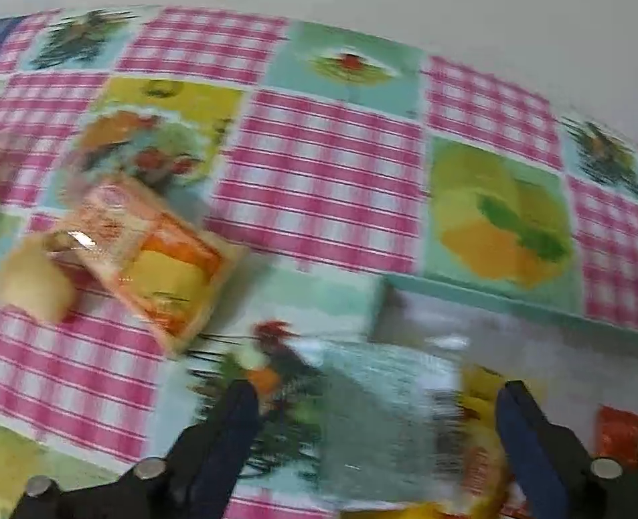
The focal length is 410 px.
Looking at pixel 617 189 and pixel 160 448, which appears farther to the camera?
pixel 617 189

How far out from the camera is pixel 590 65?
284 millimetres

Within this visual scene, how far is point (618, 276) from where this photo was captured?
0.808 ft

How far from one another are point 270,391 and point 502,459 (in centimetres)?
11.4

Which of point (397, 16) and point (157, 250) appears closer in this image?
point (157, 250)

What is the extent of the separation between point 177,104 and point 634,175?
0.401 m

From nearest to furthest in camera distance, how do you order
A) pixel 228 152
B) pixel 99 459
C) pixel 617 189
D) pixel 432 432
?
1. pixel 432 432
2. pixel 99 459
3. pixel 228 152
4. pixel 617 189

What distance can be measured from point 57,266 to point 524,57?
385mm

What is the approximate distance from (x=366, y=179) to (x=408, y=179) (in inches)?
1.10

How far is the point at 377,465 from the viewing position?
0.424 ft

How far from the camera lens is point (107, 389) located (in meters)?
0.184

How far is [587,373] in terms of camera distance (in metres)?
0.210

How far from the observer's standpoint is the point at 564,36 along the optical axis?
271mm

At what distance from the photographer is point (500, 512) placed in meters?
0.148

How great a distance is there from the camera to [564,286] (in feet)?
0.777

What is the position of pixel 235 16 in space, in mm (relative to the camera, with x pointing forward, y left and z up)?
(310, 79, 211)

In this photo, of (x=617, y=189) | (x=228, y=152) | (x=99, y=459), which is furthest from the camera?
(x=617, y=189)

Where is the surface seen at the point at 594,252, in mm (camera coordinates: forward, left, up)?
(252, -199, 7)

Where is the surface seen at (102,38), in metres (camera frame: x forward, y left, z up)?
(0.287, 0.197, 0.193)

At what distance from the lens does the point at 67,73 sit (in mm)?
272

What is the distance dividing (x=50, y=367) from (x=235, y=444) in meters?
0.156

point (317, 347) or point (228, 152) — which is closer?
point (317, 347)

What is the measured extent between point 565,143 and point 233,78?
276mm
